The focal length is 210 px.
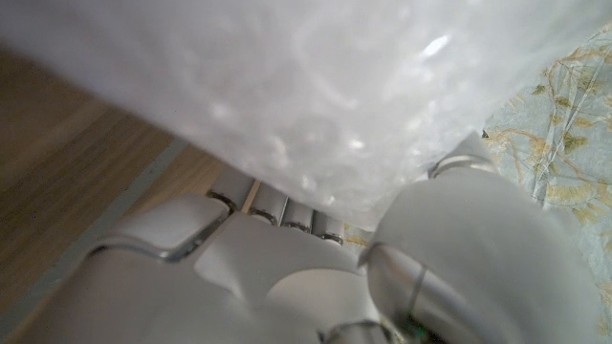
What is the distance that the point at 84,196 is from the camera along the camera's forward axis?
0.641 ft

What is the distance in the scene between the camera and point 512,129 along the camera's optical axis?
0.472 meters

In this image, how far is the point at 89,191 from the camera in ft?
0.647

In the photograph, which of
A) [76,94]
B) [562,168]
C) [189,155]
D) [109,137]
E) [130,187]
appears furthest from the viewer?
[562,168]

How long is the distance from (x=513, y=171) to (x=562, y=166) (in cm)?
9.7

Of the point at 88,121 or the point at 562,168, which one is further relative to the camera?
the point at 562,168

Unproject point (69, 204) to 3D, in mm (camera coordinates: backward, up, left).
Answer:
(-189, -20, 214)

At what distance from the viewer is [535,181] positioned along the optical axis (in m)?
0.439

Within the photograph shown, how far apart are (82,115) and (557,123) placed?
0.793 metres

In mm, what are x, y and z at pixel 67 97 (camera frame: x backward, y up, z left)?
(-159, 56, 181)

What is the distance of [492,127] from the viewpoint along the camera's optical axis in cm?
47.4

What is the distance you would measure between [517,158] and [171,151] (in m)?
0.641

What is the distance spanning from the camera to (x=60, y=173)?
0.174 meters

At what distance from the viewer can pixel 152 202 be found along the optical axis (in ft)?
0.845

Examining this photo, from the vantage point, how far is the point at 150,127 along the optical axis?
0.715 feet

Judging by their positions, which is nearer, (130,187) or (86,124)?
(86,124)

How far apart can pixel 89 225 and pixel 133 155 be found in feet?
0.249
